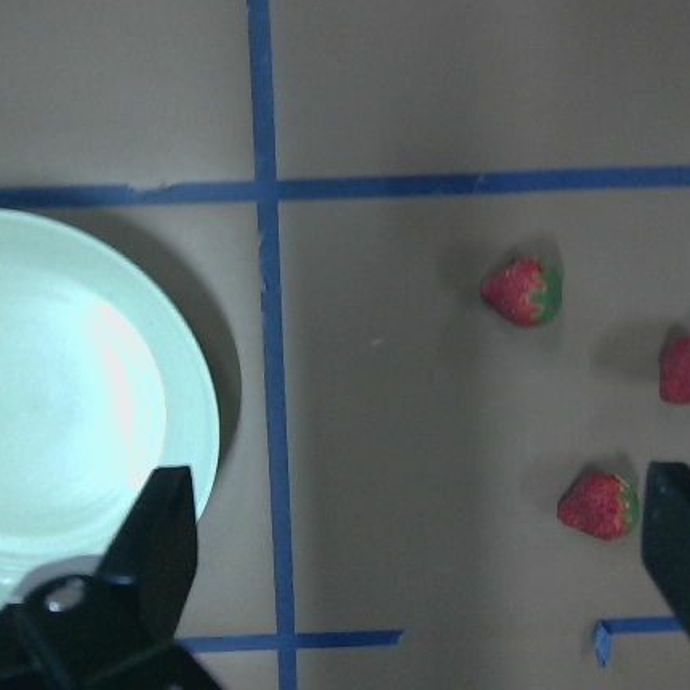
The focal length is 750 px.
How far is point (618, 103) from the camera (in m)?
0.345
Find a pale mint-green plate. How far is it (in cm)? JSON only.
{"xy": [21, 377], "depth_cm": 36.2}
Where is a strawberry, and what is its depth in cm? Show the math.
Pixel: (597, 506)
Edges: (588, 534), (614, 475)
Apparent span = √((614 − 588)² + (534 − 475)²) = 64 px
Actual span ≈ 3.2 cm
Distance from the camera = focal length × actual span ÷ apparent span = 750 × 3.2 ÷ 64 = 37.5 cm
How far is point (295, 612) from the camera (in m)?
0.400
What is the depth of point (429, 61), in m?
0.339
